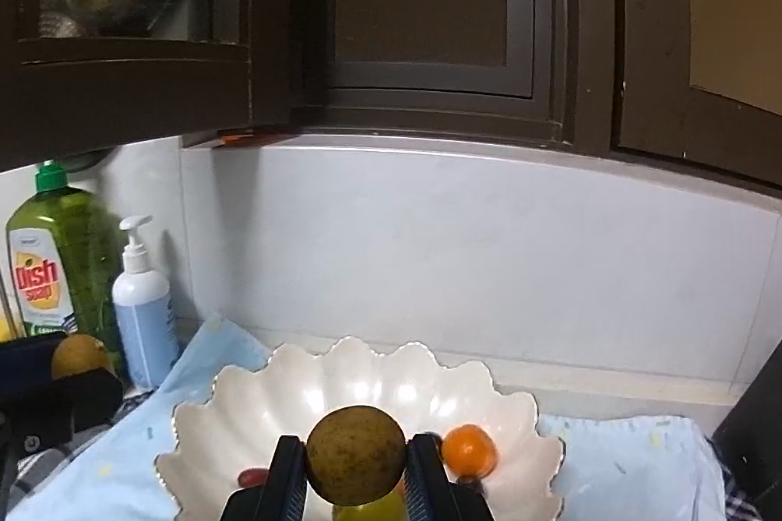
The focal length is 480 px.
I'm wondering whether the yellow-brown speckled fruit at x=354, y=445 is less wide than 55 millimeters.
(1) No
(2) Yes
2
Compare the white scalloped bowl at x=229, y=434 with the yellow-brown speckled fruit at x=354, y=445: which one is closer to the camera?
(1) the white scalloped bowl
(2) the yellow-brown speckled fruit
2
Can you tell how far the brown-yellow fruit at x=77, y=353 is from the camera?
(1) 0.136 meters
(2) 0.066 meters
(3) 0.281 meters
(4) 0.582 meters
1
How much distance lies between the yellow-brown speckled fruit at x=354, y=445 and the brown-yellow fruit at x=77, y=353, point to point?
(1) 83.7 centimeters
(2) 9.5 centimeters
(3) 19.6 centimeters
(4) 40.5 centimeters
2
